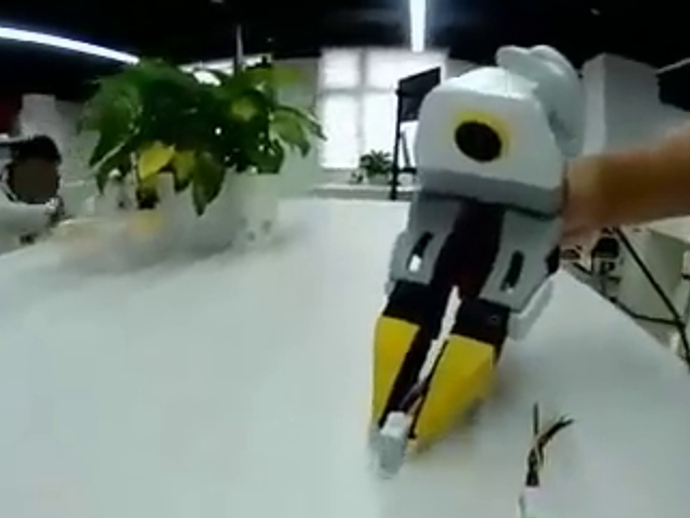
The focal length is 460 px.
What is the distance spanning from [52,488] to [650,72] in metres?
6.099

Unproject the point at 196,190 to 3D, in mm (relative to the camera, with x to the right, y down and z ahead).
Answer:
(-205, -103, 614)

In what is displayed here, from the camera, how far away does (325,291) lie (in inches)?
17.67

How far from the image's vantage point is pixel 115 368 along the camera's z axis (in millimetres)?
266

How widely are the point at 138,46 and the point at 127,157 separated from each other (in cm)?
547.8

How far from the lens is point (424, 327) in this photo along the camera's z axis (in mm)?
204

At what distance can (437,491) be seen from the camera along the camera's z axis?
160 millimetres

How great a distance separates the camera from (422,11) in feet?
13.111

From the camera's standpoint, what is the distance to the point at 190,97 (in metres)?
0.601

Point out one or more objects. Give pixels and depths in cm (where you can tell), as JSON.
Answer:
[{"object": "potted plant", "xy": [190, 138], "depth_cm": 59.6}, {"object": "white table", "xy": [39, 461], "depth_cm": 16.3}, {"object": "spare cable", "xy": [536, 465]}]

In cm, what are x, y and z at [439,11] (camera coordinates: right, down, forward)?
(101.8, -280.0, 443.1)

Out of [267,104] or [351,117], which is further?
[351,117]

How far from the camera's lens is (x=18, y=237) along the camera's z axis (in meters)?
1.184

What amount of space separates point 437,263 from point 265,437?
0.119 meters

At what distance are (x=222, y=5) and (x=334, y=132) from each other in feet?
7.499

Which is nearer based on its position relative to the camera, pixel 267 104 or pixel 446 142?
pixel 446 142

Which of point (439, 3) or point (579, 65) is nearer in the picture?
point (439, 3)

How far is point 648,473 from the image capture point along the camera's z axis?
163 mm
